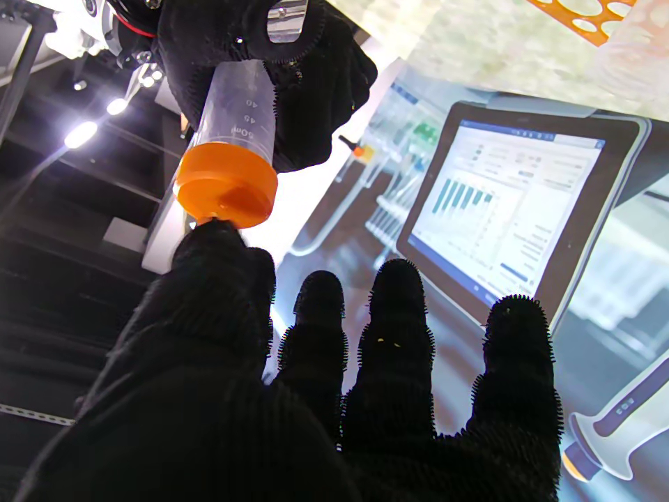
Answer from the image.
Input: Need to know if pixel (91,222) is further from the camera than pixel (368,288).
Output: yes
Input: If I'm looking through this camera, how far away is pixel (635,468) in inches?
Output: 18.0 in
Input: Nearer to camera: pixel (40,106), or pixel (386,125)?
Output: pixel (386,125)
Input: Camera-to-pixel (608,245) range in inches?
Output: 22.0 in
